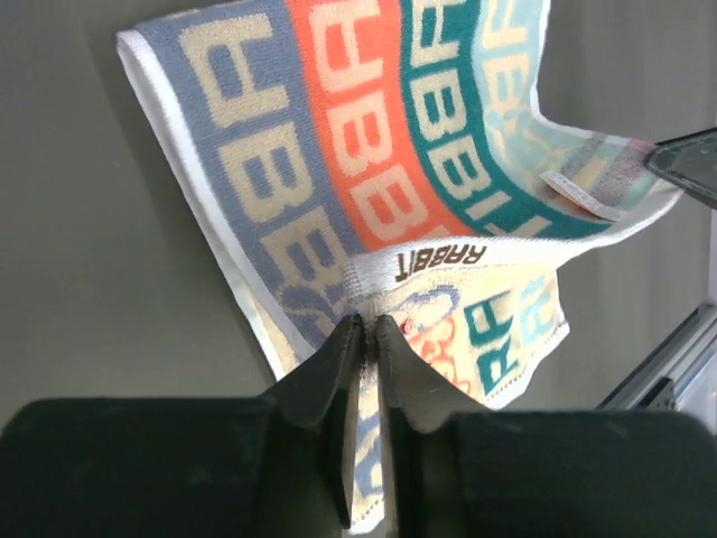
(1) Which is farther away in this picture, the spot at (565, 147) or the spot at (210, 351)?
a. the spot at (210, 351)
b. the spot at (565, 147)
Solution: b.
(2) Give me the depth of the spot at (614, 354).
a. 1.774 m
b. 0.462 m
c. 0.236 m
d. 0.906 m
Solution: b.
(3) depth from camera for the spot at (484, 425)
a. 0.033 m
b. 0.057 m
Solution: a.
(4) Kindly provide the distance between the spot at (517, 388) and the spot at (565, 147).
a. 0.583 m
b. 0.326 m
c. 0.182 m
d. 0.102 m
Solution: c.
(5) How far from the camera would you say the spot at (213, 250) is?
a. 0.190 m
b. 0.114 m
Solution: a.
